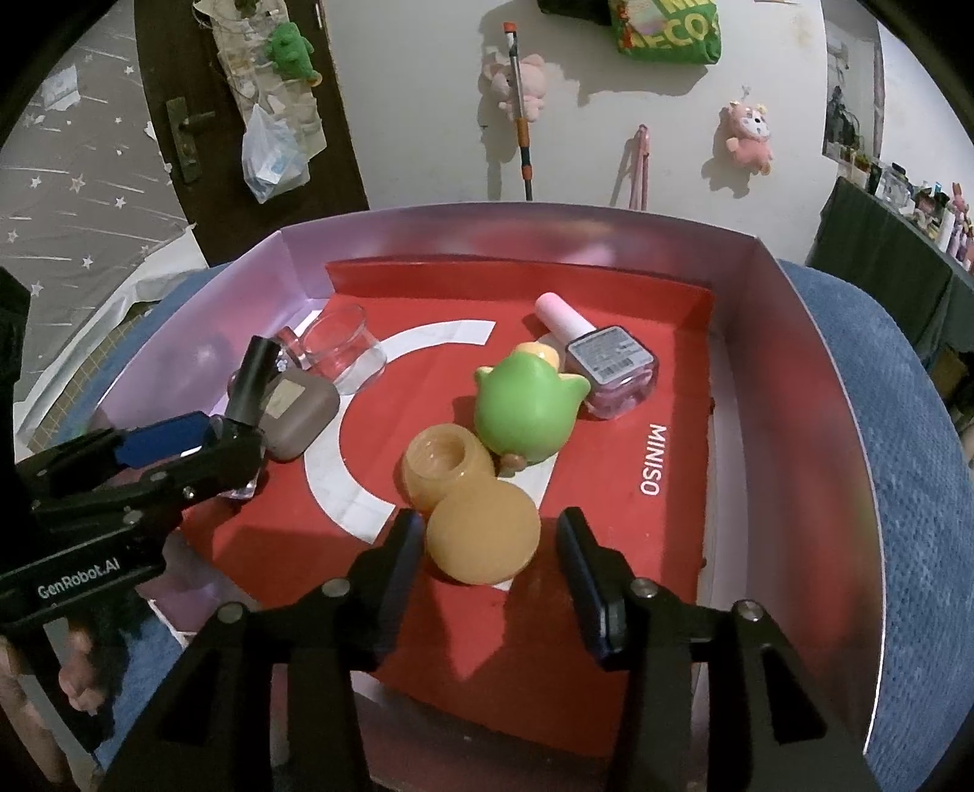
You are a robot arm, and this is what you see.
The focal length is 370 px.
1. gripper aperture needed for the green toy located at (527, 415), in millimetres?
45 millimetres.
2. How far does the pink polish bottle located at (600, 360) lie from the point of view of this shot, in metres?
0.151 metres.
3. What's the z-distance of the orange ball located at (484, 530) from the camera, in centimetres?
11.1 centimetres.
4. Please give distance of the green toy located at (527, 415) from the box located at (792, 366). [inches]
4.1 inches.
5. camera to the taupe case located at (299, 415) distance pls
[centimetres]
16.2 centimetres.
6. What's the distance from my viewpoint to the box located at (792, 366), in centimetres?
10.2 centimetres.
